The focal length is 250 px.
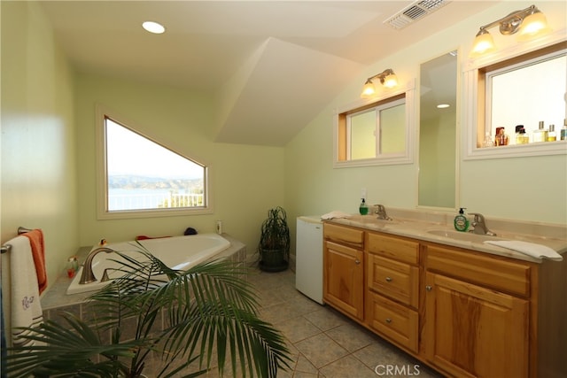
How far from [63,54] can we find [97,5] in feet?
2.96

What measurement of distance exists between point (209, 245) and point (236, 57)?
86.3 inches

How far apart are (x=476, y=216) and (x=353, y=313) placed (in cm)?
118

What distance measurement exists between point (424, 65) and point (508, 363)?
2.10 meters

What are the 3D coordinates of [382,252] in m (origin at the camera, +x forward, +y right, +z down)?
(1.85, 0.74, 0.48)

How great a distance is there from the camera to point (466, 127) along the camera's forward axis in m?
1.83

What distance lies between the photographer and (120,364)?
0.82 metres

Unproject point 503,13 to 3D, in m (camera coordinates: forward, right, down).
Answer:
(1.65, 1.47, -1.17)

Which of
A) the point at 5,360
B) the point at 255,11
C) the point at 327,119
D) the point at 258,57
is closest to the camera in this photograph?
the point at 5,360

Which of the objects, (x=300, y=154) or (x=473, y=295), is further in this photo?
(x=300, y=154)

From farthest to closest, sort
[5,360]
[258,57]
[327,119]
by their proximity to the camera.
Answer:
[327,119]
[258,57]
[5,360]

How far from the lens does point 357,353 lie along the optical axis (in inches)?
70.7

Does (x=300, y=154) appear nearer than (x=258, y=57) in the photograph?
No

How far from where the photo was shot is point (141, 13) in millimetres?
1779

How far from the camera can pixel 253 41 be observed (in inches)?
85.0

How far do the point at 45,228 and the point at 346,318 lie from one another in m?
2.46

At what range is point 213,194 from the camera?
3.50 metres

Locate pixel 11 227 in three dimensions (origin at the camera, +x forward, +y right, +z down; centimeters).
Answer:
(122, -134, 19)

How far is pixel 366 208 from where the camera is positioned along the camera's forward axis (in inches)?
95.6

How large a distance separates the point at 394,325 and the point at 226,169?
2748 mm

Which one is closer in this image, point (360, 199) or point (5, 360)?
point (5, 360)

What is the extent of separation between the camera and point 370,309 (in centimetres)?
193

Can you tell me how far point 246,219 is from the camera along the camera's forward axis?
12.3 ft
